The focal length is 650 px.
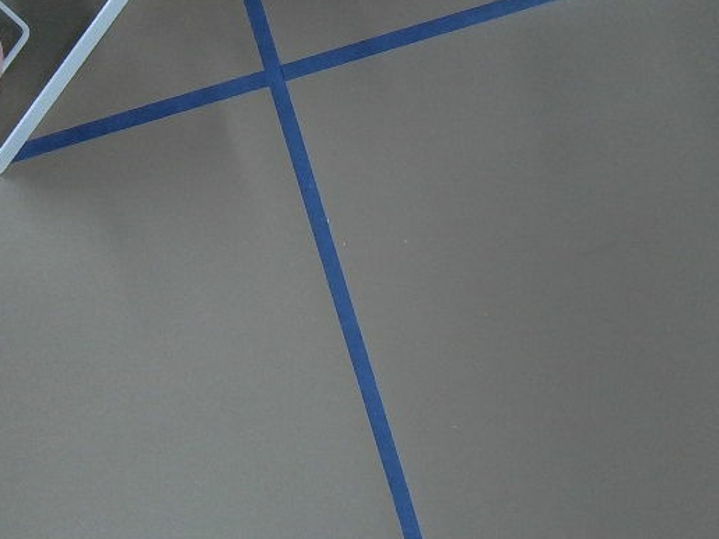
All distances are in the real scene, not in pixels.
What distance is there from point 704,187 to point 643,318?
0.281 feet

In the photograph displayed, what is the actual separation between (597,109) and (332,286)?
0.188 m

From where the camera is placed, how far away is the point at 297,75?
15.10 inches

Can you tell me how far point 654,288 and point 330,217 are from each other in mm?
195

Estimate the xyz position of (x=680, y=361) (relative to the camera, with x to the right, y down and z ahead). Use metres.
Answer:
(0.189, 0.054, 0.375)

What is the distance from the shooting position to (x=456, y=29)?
0.381m

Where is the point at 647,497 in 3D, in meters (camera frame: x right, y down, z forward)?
(0.169, 0.134, 0.375)

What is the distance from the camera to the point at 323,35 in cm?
38.3

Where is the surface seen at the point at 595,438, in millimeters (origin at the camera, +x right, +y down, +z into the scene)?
(138, 99, 376)

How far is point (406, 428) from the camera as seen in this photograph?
0.380 metres

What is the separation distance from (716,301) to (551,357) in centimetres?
10.3

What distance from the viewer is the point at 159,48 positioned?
0.386 metres

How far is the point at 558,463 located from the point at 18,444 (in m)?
0.315

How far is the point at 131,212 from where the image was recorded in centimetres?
38.6

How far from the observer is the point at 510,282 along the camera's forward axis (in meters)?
0.378

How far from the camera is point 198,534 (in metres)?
0.383

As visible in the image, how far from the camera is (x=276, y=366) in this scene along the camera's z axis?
0.382 meters

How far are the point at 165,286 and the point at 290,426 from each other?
110mm
